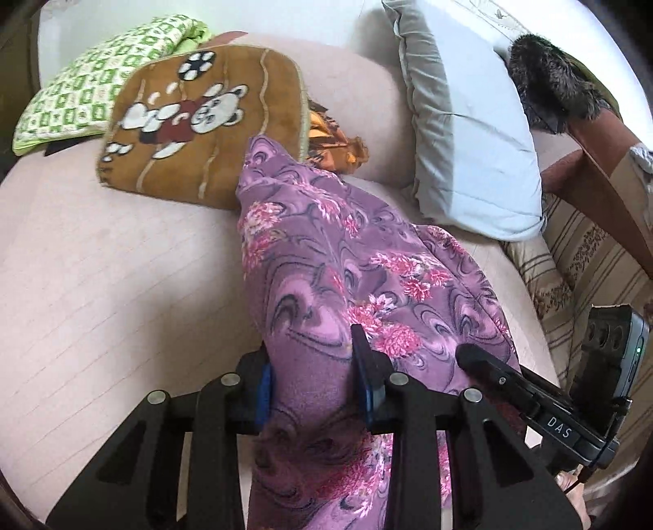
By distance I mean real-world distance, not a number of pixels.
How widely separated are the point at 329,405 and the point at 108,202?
0.406m

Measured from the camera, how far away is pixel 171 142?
1.013ft

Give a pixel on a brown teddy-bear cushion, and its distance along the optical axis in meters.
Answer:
(204,118), 0.318 meters

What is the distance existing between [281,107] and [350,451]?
15.94 inches

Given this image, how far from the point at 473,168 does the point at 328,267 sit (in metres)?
0.357

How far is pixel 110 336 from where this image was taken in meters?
0.187

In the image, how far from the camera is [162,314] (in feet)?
0.728

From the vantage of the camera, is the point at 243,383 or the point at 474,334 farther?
the point at 474,334

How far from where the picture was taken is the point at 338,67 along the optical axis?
361 mm

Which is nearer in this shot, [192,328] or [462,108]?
[192,328]

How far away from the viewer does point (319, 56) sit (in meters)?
0.353

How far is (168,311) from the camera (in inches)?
8.90

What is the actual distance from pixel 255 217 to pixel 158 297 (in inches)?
6.70

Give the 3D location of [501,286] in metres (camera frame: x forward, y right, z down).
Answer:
(0.384, 0.353, 0.036)

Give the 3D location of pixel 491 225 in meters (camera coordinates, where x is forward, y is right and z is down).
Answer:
(0.367, 0.313, -0.076)

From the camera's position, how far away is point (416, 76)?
12.99 inches

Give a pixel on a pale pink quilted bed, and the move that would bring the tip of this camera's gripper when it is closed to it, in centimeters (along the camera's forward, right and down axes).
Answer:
[102,285], offset (7.9, -24.3, -1.4)

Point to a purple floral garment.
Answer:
(347, 265)

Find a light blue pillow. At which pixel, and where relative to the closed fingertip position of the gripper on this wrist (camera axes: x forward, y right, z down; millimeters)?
(469, 135), offset (181, 250, -251)

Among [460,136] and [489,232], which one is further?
[489,232]

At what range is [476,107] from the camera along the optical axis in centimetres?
30.6
